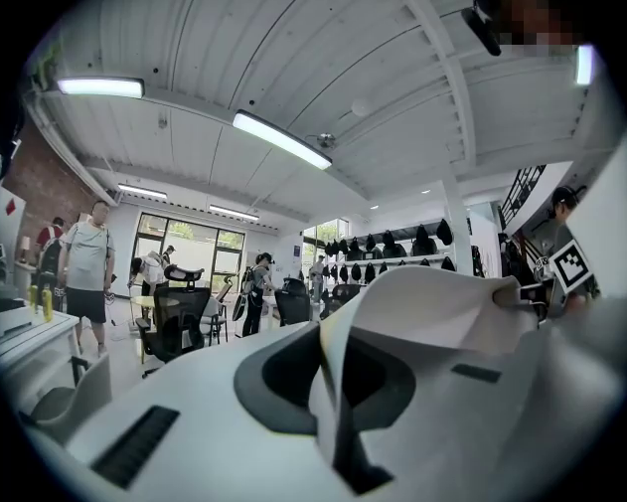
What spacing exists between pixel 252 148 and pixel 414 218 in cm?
605.2

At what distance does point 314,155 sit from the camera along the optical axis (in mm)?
1501

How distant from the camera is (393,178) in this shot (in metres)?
2.22

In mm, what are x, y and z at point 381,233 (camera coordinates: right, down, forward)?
(922, -243, 1931)

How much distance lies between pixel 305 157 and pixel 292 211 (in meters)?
2.29

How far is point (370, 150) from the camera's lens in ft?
5.65

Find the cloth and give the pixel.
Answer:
[432, 307]

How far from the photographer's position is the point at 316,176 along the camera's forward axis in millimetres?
2385

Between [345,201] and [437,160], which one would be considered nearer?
[437,160]

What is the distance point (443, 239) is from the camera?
4.251 feet

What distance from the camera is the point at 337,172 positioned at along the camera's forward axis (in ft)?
7.18

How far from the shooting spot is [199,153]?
1.72m

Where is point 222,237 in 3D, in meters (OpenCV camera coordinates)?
(-2.627, -0.393, 3.922)

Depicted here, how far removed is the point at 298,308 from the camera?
140.4 centimetres

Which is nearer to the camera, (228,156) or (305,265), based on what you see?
(228,156)

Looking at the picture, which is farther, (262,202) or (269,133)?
(262,202)

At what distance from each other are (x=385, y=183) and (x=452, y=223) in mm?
1328

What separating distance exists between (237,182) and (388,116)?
2646 mm
